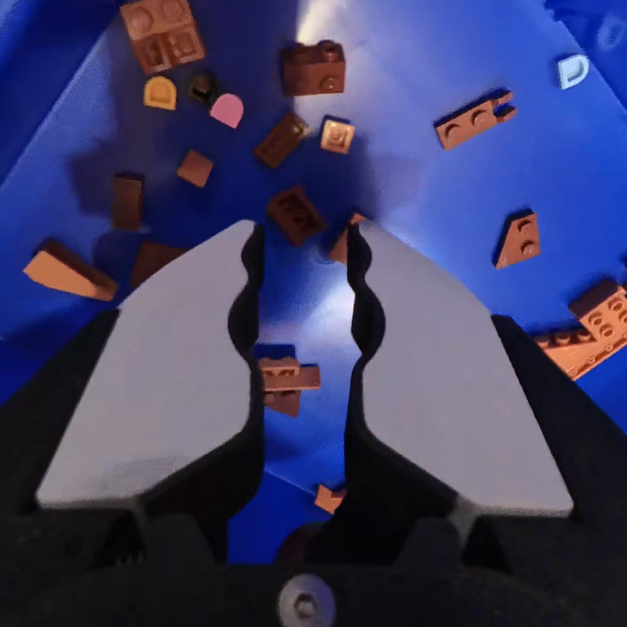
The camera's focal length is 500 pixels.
Question: How far into the scene is pixel [386, 472], counting from the camera?
Answer: Its depth is about 0.073 m.

Question: Need depth of pixel [556, 99] from the camera.
Answer: Close to 0.139 m.

Question: What's the z-distance of pixel [475, 14] from the camera?
Answer: That's 0.123 m.

Question: Which has the larger distance to the camera, pixel [421, 285] or pixel [266, 311]?
Answer: It's pixel [266, 311].

Question: closer one? pixel [156, 512] / pixel [492, 270]
Answer: Pixel [156, 512] is closest.

Question: I need the actual distance from pixel [266, 311] to pixel [475, 14], not the on-screen one.
Answer: 0.108 m

